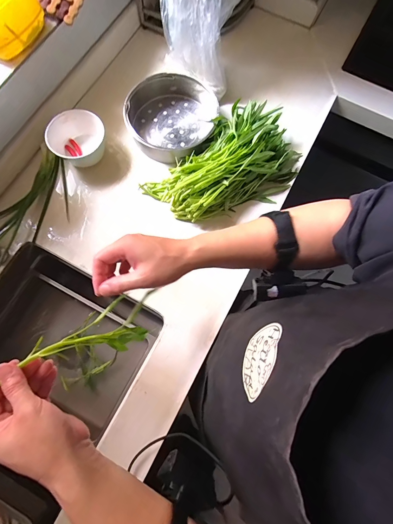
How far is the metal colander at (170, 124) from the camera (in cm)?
65.0
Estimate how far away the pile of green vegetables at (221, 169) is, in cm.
59.7
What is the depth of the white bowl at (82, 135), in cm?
63.1
